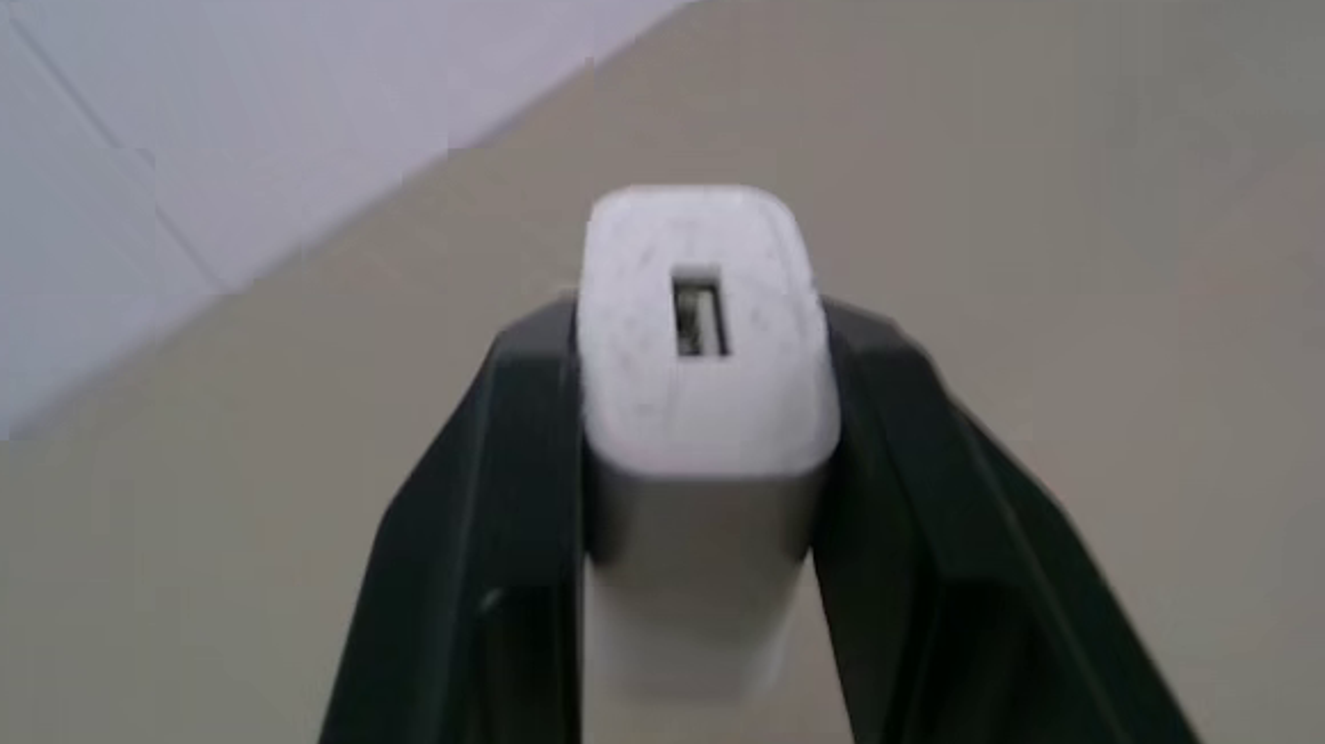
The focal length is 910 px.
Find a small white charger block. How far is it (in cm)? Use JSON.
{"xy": [702, 327], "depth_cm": 8.6}
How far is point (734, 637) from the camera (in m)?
0.089
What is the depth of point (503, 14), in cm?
62.1
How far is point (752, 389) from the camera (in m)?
0.077
